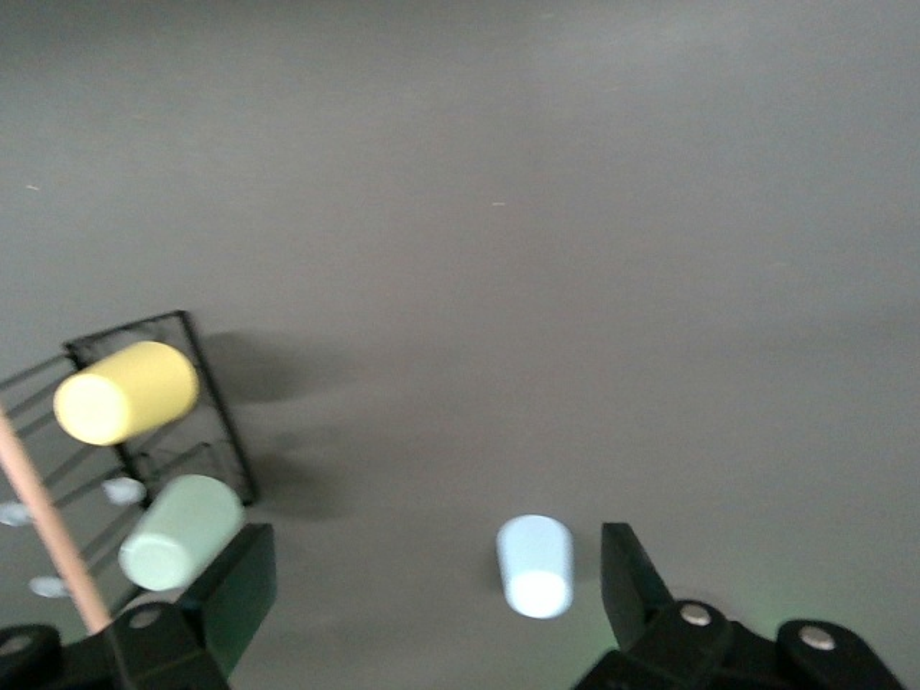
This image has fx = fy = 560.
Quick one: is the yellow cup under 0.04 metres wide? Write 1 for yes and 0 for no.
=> 0
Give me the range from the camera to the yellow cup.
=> 0.444 metres
